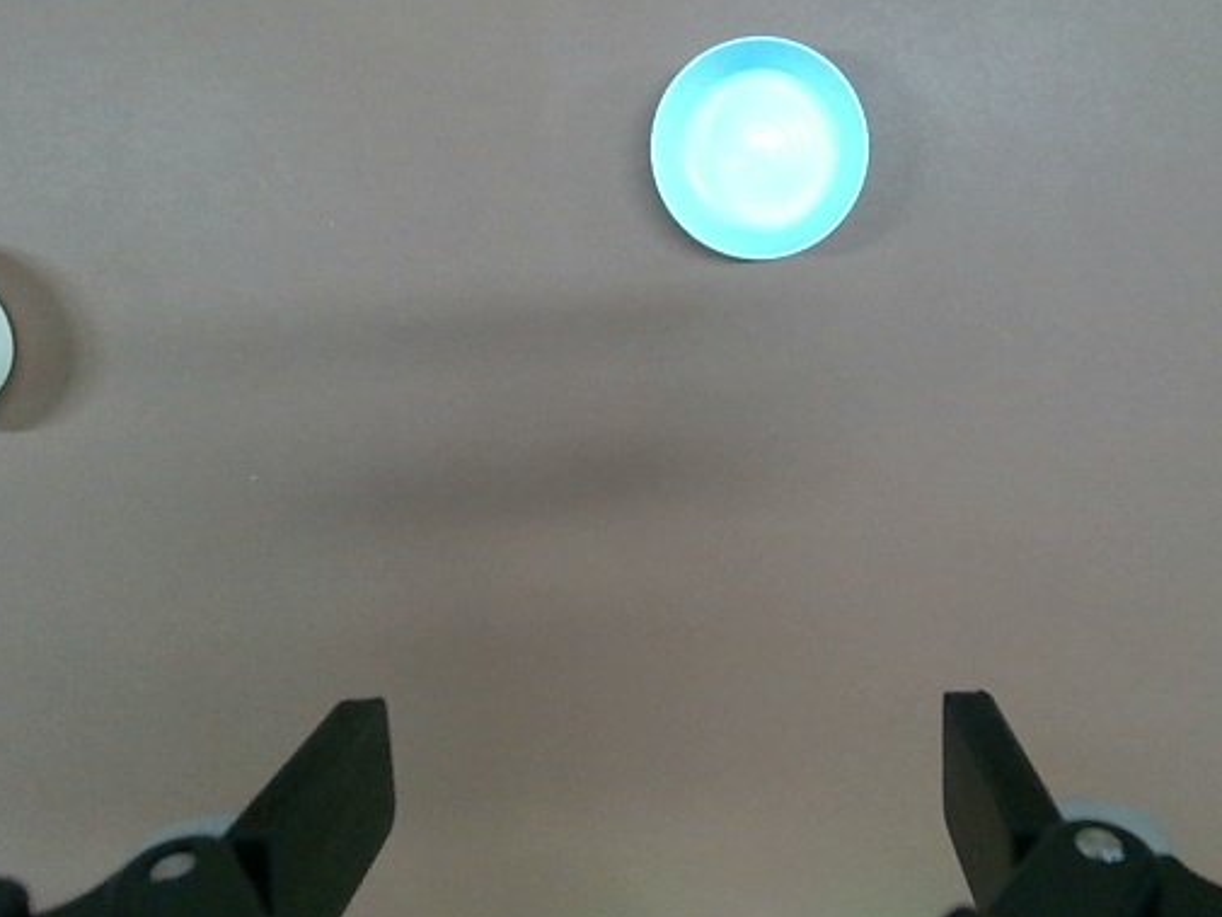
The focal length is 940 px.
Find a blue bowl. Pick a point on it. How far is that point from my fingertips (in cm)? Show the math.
Where the fingertips would meet: pixel (667, 710), depth ~ 16.4 cm
Blue bowl: pixel (758, 148), depth ~ 54.9 cm
Ahead = object depth - fingertip depth = 54.9 - 16.4 = 38.5 cm
Right of the fingertips ~ 2.8 cm
Down from the fingertips ~ -18.9 cm
Distance = sqrt(ahead**2 + right**2 + down**2) = sqrt(38.5**2 + 2.8**2 + (-18.9)**2) = 43.0 cm
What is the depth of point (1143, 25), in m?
0.530
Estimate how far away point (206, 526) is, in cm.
60.9
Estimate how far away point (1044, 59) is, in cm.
53.7
